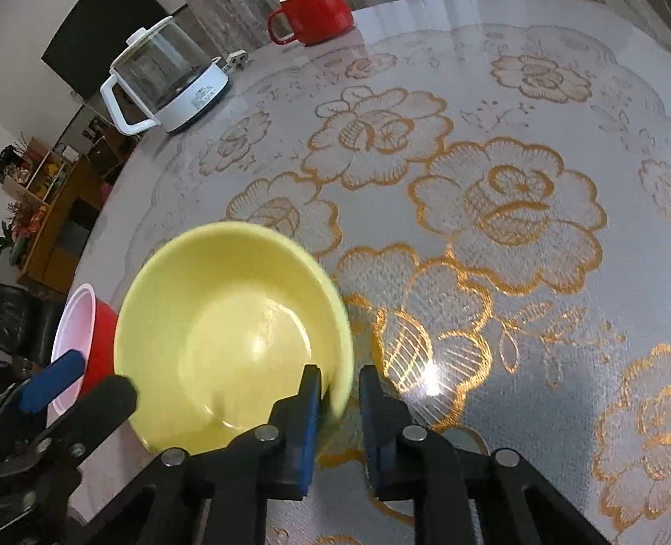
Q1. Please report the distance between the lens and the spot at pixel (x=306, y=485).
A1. 6.0 centimetres

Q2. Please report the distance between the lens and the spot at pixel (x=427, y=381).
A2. 12.3 centimetres

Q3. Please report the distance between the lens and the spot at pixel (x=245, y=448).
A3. 6.7 centimetres

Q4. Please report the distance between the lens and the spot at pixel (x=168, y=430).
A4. 11.5 centimetres

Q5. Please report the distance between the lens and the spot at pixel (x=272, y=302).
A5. 15.0 centimetres

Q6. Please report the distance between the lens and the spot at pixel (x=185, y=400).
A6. 13.4 centimetres

